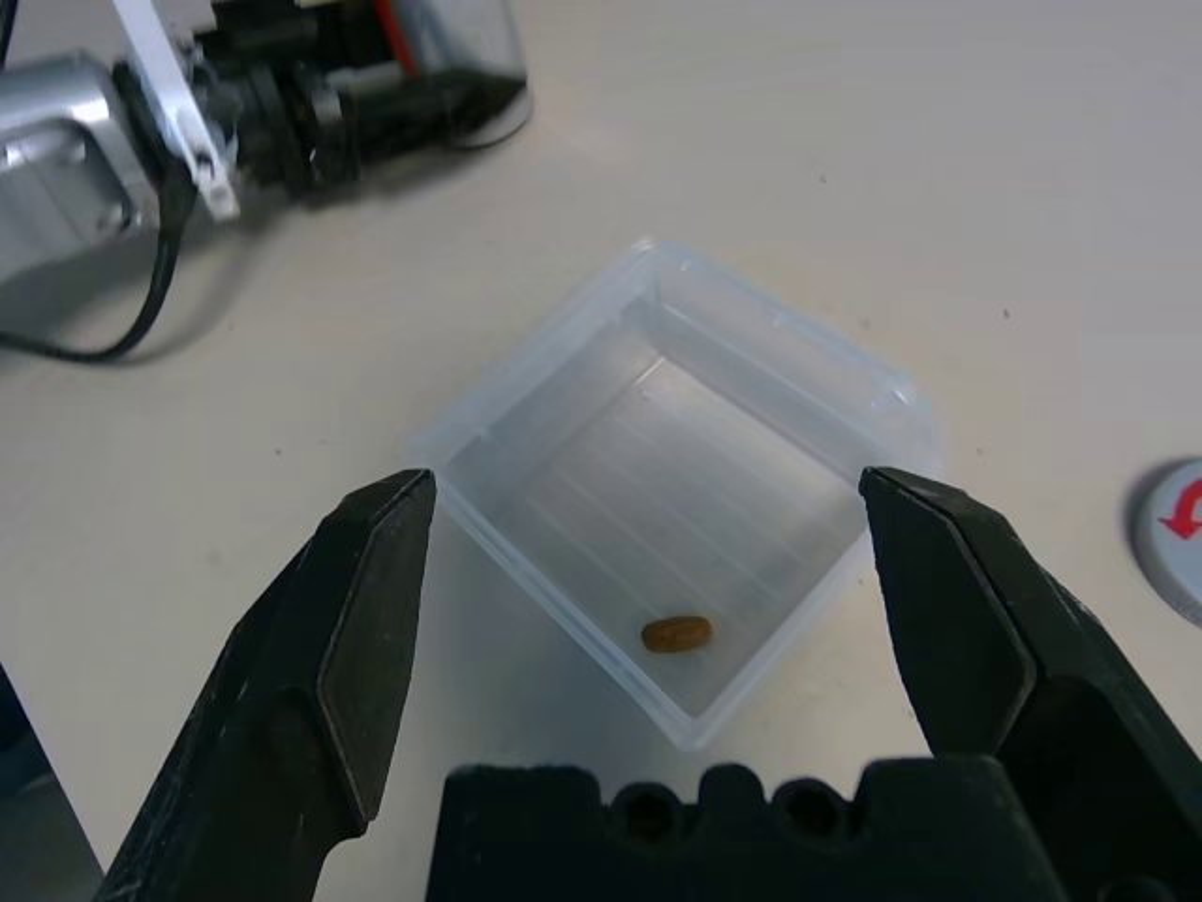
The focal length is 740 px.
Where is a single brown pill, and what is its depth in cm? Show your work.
Location: (678, 634)
Opposite edges: (641, 638), (714, 631)
Apparent size = √((714 − 641)² + (638 − 631)²) = 73 px
Actual size ≈ 2.1 cm
Depth = focal length × actual size / apparent size = 740 × 2.1 / 73 = 21.3 cm
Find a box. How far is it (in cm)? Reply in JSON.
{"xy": [658, 468], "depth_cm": 25.3}
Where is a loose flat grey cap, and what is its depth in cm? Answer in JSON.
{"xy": [1180, 536], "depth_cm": 20.1}
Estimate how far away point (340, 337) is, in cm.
31.9
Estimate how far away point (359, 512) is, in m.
0.10
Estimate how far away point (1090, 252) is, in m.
0.27
